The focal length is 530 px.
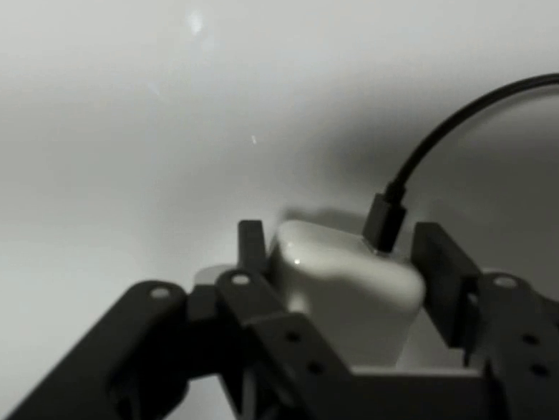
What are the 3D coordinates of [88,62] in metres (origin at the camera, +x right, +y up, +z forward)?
(-0.070, 0.054, 0.187)

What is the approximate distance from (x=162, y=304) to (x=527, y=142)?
0.174 metres

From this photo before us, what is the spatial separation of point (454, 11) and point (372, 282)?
0.111m

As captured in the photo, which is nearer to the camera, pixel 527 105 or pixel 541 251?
pixel 527 105

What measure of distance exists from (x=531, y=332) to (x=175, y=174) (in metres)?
0.143

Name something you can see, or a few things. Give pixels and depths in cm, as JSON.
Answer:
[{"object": "white charger", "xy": [348, 279], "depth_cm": 15.2}]

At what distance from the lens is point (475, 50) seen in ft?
0.669

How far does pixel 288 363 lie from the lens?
0.293 feet

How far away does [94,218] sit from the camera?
0.211 meters

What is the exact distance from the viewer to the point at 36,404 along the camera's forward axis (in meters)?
0.084

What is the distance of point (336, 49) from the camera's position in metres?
0.197

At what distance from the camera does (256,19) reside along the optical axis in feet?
0.621

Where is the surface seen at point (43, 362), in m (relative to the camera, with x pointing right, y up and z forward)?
(-0.108, -0.069, 0.236)

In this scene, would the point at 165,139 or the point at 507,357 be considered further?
the point at 165,139

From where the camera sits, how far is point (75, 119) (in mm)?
195

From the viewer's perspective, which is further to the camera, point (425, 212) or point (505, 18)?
point (425, 212)

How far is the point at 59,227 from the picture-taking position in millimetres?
211

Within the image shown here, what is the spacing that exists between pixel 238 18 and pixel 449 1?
7.8cm
